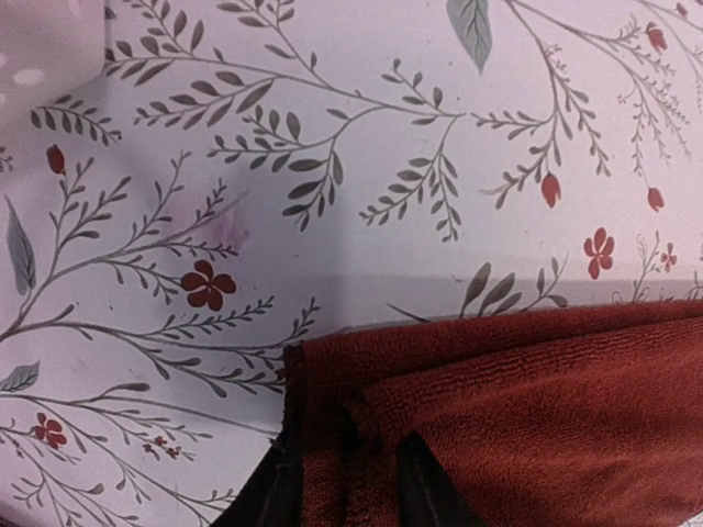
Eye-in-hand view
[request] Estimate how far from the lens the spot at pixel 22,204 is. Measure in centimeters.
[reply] Maybe 8.8cm.
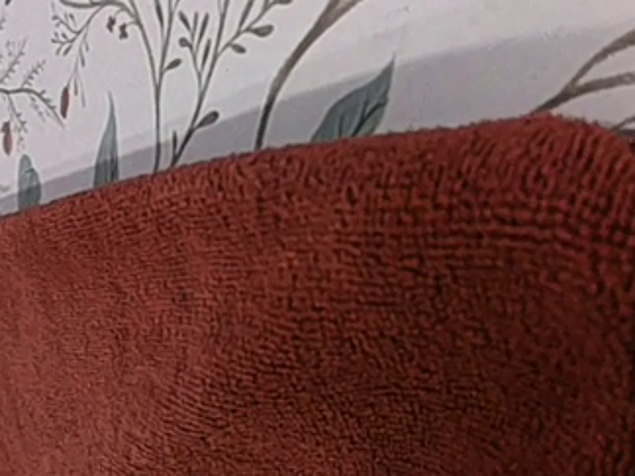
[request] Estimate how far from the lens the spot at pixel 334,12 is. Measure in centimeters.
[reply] Maybe 9.9cm.
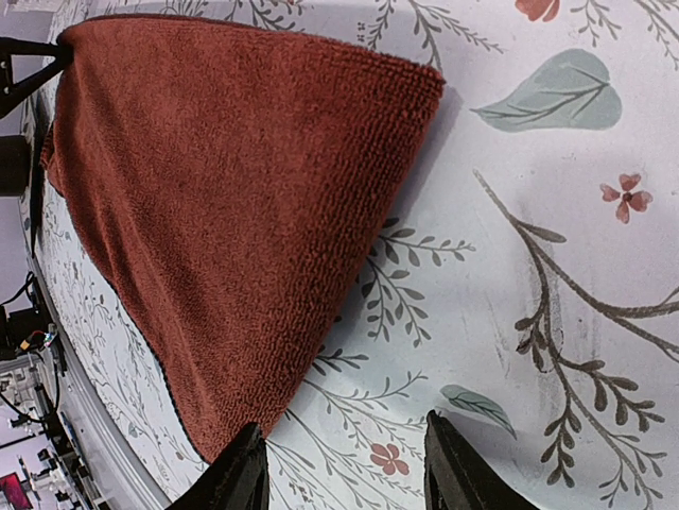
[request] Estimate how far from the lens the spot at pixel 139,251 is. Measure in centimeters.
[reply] Maybe 15.6cm.
